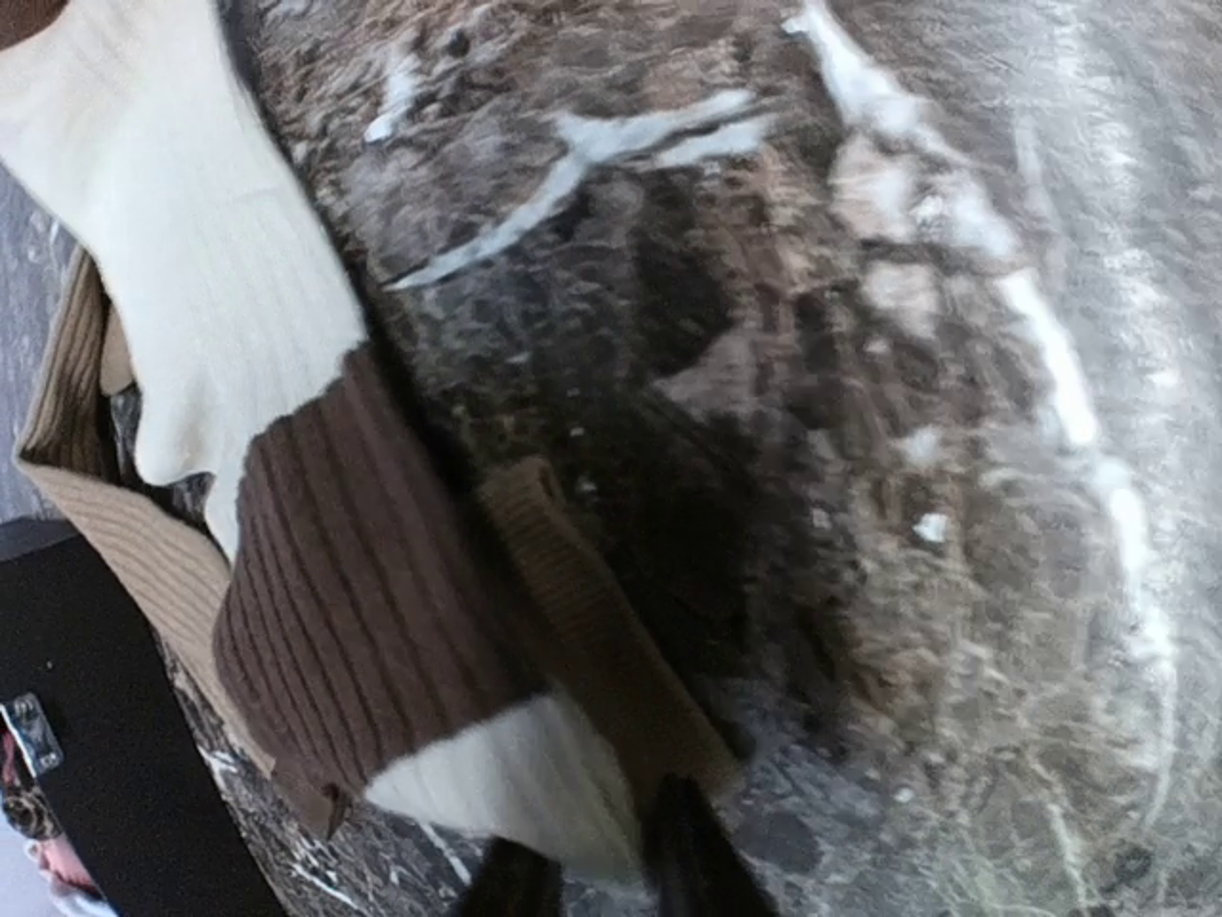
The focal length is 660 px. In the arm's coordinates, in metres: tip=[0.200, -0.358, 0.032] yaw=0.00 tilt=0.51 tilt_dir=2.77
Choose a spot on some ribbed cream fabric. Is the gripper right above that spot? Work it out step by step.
Ribbed cream fabric: at (134, 134)
Where the gripper would land: (610, 808)
Error right in the image ≈ -0.139 m
Error up in the image ≈ 0.130 m
Image right, in the arm's axes = (cos(yaw), sin(yaw)) = (cos(0.00), sin(0.00)) = (1.000, 0.000)
Image up, in the arm's axes = (-sin(yaw), cos(yaw)) = (0.000, 1.000)
Move = error right × image right + error up × image up = -0.139 × (1.000, 0.000) + 0.130 × (0.000, 1.000) = (-0.139, 0.130) m
New position = tip + move = (0.200, -0.358) + (-0.139, 0.130) = (0.061, -0.228) m
Length of the move = √((-0.139)² + 0.130²) = 0.190 m
Lined up (within 0.02 m)? 0.190 ≥ 0.02, so no
